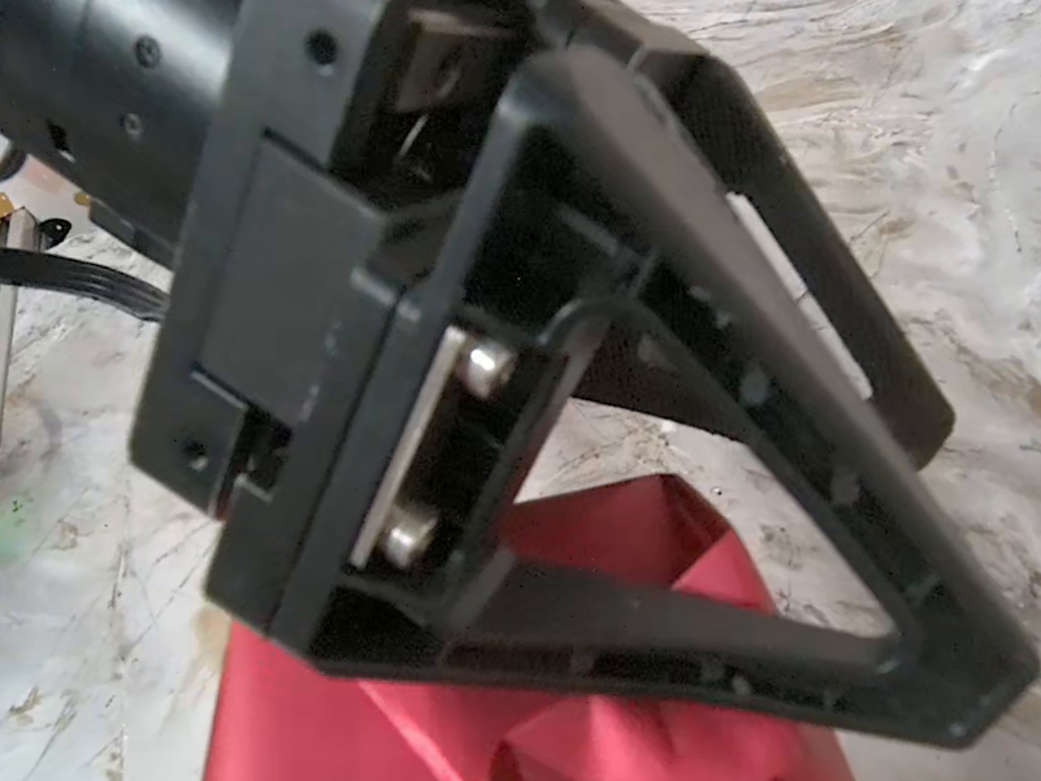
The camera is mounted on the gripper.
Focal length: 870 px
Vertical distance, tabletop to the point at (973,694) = 14.1 centimetres
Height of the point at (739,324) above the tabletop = 18.4 centimetres
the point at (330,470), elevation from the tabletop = 18.0 centimetres
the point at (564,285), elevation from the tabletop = 19.0 centimetres
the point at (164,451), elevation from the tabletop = 17.7 centimetres
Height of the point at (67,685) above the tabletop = 0.0 centimetres
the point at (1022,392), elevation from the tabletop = 0.0 centimetres
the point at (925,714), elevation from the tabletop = 13.9 centimetres
